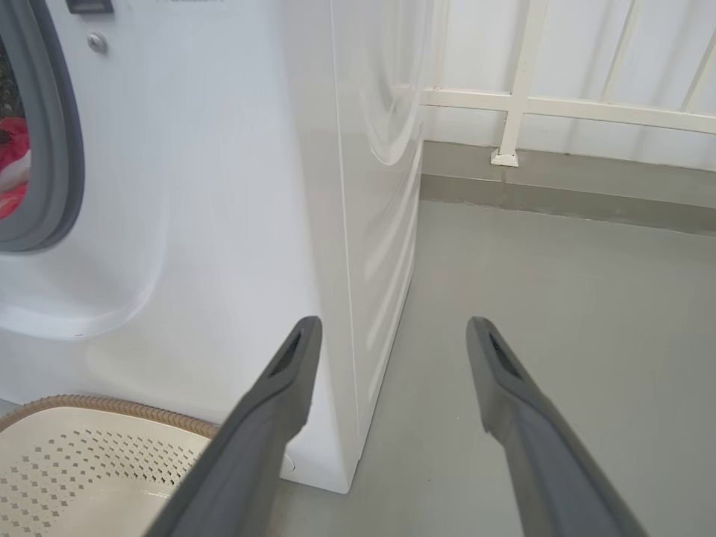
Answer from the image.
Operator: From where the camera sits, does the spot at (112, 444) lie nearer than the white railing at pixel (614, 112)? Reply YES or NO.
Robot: YES
